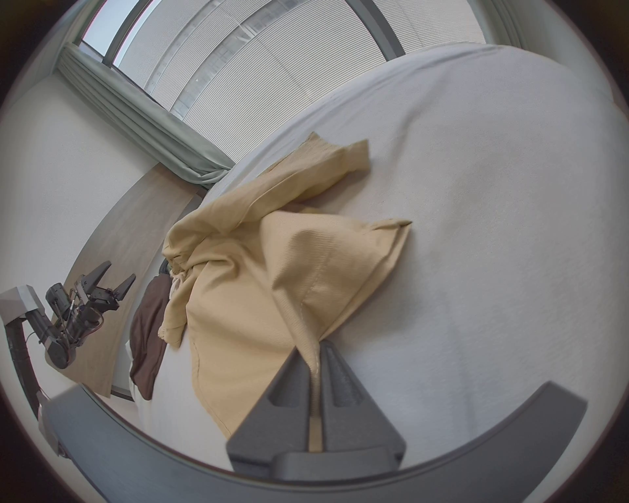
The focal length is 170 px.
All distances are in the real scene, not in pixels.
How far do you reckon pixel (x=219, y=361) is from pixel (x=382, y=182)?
roughly 19.6 cm

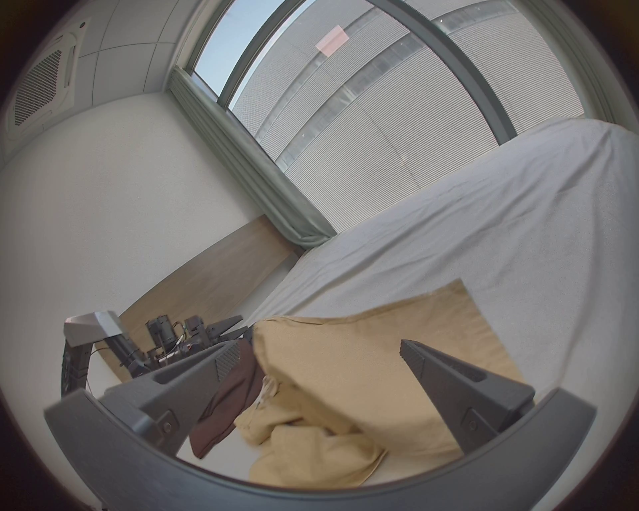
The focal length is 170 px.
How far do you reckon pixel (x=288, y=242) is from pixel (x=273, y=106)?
roughly 106.8 cm

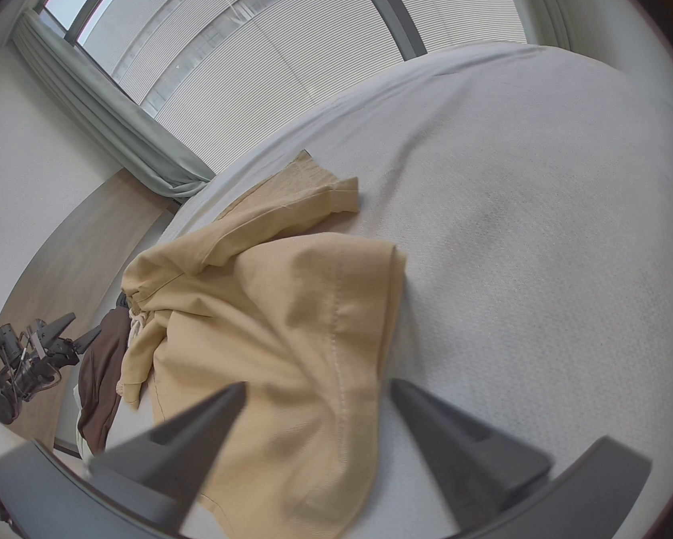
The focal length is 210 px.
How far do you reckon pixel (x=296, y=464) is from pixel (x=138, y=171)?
roughly 148.2 cm

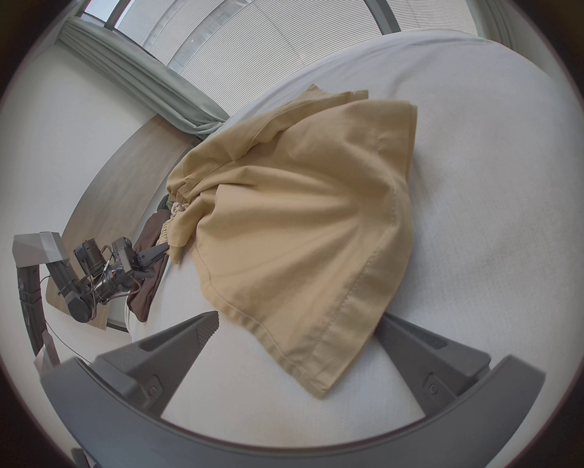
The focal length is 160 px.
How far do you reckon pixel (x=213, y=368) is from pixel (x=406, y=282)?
roughly 16.2 cm

